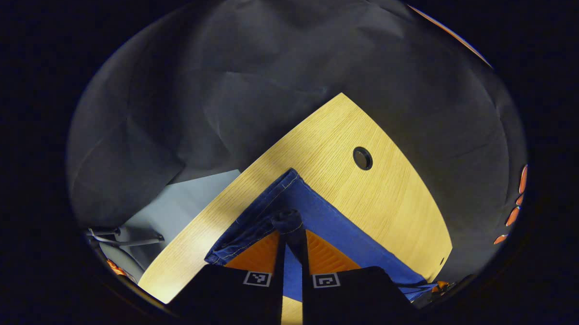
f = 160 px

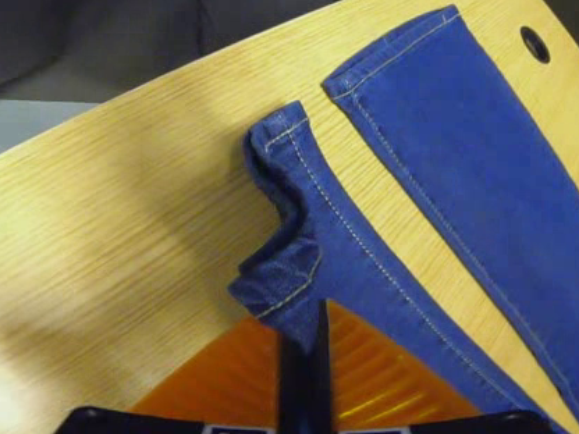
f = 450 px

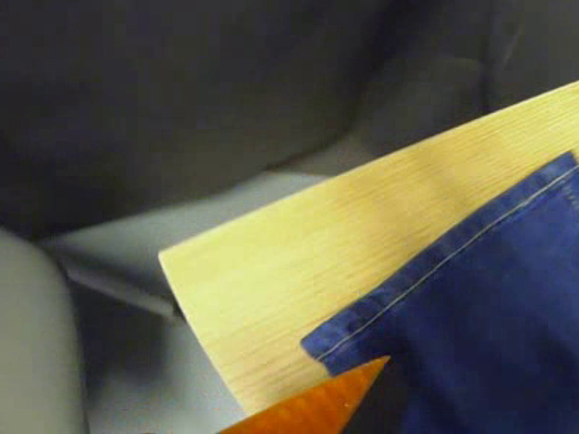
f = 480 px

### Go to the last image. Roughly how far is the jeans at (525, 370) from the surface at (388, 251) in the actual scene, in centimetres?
From the jeans at (525, 370) to the surface at (388, 251) it is 9.4 cm.

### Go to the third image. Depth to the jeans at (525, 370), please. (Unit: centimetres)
From where the picture was taken, the jeans at (525, 370) are about 19.0 cm away.

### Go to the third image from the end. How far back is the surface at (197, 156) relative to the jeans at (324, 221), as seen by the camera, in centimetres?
With the jeans at (324, 221) set to zero depth, the surface at (197, 156) sits at 46.2 cm.

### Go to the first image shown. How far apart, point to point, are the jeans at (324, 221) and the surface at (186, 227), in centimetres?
Between the jeans at (324, 221) and the surface at (186, 227), the distance is 21.6 cm.

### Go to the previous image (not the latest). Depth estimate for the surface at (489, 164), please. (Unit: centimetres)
Looking through the camera, the surface at (489, 164) is about 32.9 cm away.

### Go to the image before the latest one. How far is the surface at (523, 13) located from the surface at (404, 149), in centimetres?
The distance separating the surface at (523, 13) and the surface at (404, 149) is roughly 40.3 cm.

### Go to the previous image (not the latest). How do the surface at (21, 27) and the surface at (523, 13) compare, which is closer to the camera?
Of the surface at (21, 27) and the surface at (523, 13), the lower depth value goes to the surface at (523, 13).

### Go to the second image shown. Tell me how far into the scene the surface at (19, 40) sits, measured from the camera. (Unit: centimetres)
The distance from the camera to the surface at (19, 40) comes out to 65.1 cm.

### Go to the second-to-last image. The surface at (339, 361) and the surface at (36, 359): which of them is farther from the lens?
From the camera's viewpoint, the farther of the surface at (339, 361) and the surface at (36, 359) is the surface at (36, 359).

